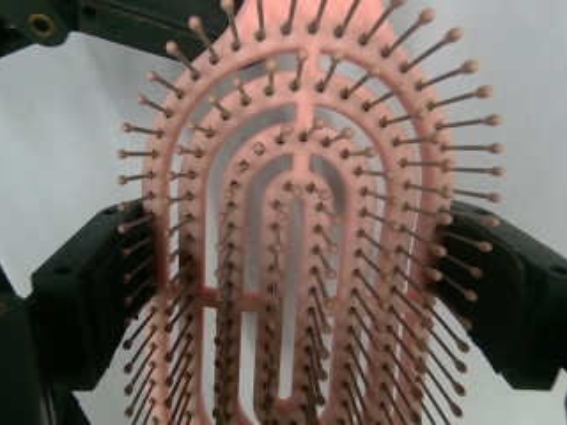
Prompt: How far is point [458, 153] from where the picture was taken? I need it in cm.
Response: About 12.7 cm

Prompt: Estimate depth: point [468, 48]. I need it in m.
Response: About 0.120 m

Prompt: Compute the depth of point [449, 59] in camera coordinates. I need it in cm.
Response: About 12.1 cm

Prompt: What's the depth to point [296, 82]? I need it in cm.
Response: About 7.3 cm

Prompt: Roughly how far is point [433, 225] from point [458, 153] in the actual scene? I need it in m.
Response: About 0.058 m

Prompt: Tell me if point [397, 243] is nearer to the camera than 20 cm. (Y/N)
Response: Y

